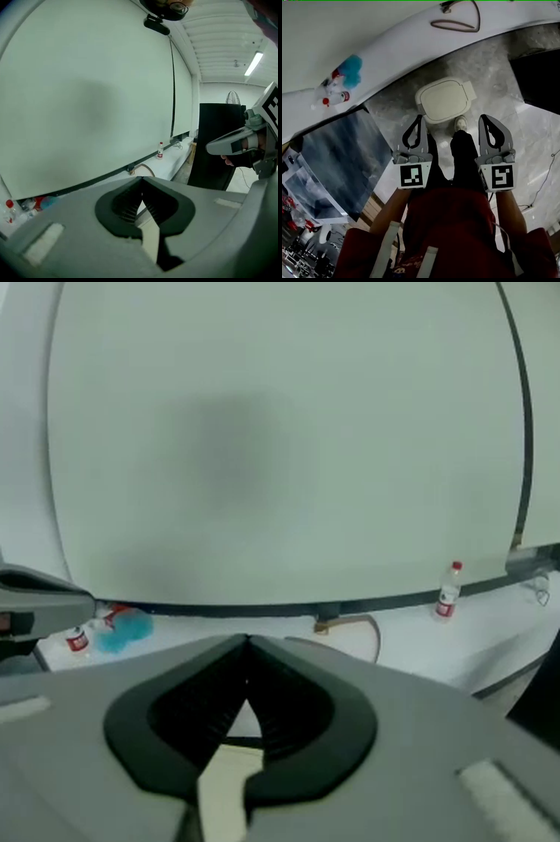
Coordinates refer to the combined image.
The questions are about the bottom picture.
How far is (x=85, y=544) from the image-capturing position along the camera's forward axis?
553 mm

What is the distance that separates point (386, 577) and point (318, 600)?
8.91 inches

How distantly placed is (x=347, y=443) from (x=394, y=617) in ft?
2.048

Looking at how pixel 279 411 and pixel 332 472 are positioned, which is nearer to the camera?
pixel 279 411

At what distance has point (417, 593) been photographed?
837mm

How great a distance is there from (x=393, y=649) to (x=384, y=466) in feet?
1.764

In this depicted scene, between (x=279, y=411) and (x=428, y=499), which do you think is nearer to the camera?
(x=279, y=411)

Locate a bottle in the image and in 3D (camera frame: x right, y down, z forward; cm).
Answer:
(449, 590), at (58.6, 11.4, 69.9)

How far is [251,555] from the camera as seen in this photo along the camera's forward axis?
2.023 ft

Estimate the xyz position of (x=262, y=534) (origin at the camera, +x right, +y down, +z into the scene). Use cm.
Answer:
(-4.5, -7.3, 59.6)

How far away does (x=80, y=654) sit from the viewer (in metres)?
0.521

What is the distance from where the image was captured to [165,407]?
0.434 m

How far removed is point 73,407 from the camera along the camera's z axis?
38.5 cm

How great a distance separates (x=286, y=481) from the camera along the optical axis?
546mm

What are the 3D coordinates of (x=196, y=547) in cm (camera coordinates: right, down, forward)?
(-23.2, -3.6, 59.2)

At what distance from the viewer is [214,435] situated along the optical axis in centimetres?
48.0

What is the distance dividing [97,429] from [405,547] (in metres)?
0.972
